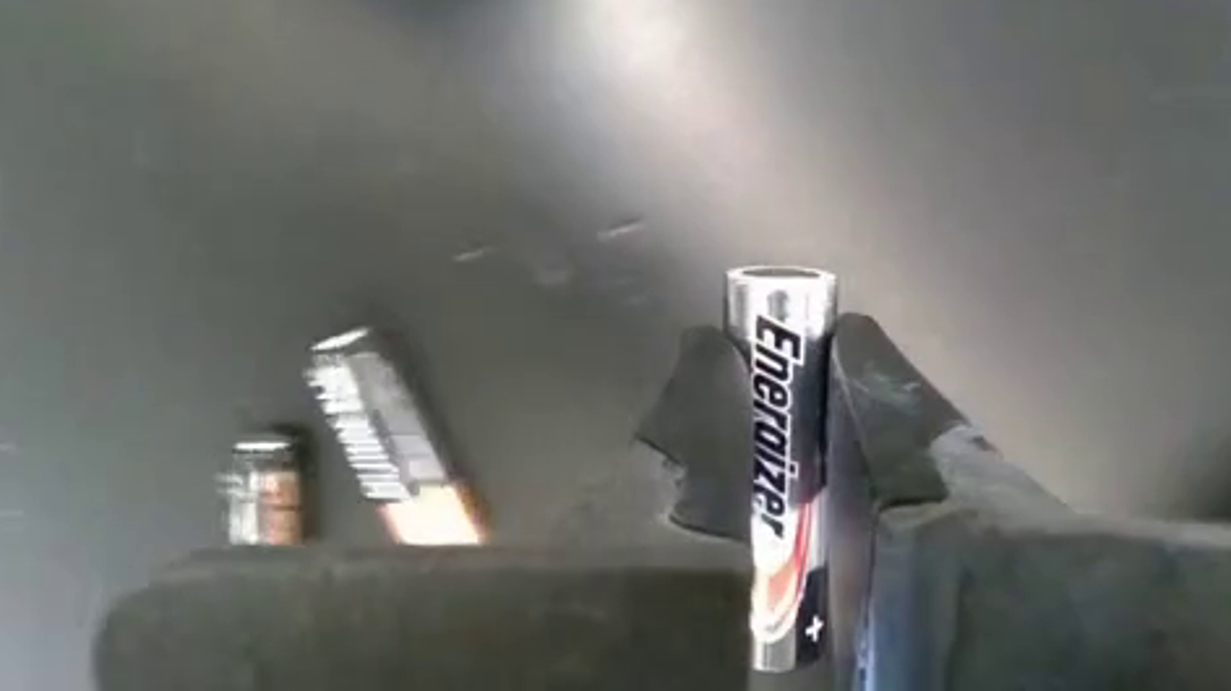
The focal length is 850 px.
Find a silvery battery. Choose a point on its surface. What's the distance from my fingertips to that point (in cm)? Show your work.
Where the fingertips would meet: pixel (742, 366), depth ≈ 10.9 cm
Silvery battery: pixel (264, 473), depth ≈ 14.9 cm
Forward = object depth - fingertip depth = 14.9 - 10.9 = 4.0 cm
Right of the fingertips ≈ -8.0 cm
Down from the fingertips ≈ 2.6 cm
Straight-line distance = √(forward² + right² + down²) = √(4.0² + (-8.0)² + 2.6²) = 9.3 cm
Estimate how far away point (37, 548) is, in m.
0.150
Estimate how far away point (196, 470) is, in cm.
15.3
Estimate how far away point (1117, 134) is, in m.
0.175
